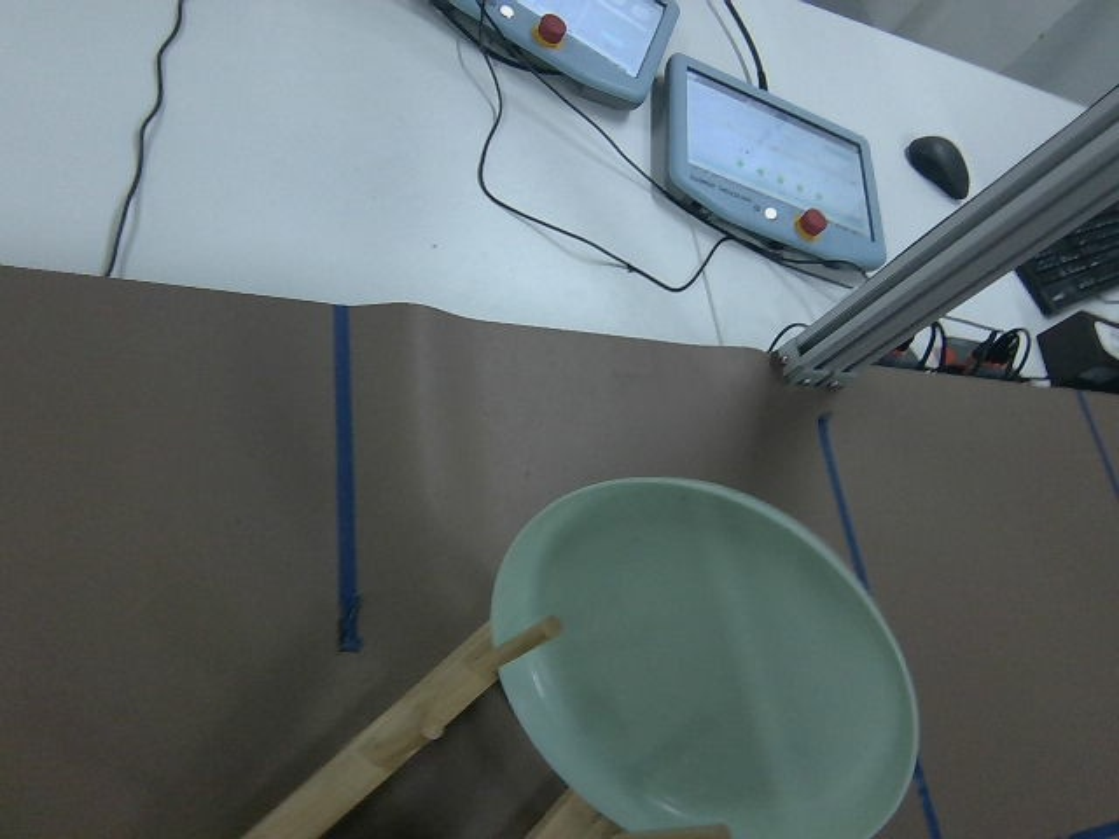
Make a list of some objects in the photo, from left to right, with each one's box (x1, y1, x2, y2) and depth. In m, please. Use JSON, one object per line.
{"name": "black computer mouse", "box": [906, 136, 970, 199], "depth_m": 1.127}
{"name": "black keyboard", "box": [1018, 205, 1119, 315], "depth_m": 1.215}
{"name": "black box", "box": [1037, 311, 1119, 393], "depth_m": 1.043}

